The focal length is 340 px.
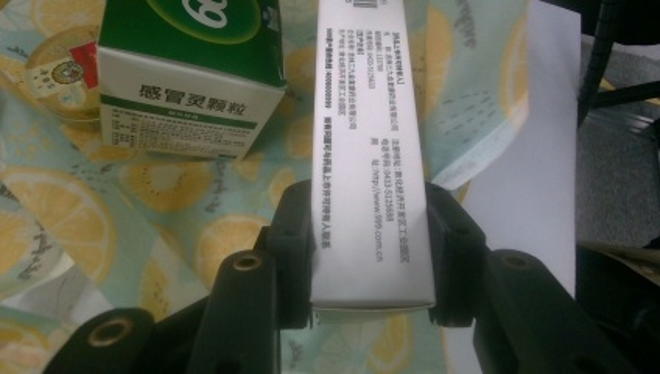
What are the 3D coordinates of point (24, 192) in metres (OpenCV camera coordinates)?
(-0.174, 0.003, 0.190)

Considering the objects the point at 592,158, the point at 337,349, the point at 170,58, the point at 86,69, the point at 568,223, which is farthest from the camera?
the point at 592,158

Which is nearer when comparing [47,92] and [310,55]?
[47,92]

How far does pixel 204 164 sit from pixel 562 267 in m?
0.23

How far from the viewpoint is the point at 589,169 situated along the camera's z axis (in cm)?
105.4

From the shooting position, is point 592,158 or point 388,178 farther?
point 592,158

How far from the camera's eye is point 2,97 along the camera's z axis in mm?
214

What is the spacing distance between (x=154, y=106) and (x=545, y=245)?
0.24 metres

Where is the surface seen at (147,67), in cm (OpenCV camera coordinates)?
(-7.4, -4.8, 13.6)

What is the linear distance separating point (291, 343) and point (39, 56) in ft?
0.74

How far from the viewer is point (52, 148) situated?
0.20m

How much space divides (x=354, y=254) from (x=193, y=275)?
14.1cm

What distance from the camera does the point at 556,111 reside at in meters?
0.26

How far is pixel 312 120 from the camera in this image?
22.9 cm

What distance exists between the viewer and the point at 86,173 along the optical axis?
0.20 metres

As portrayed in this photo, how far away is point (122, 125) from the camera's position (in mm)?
168

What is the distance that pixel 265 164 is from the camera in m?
0.21
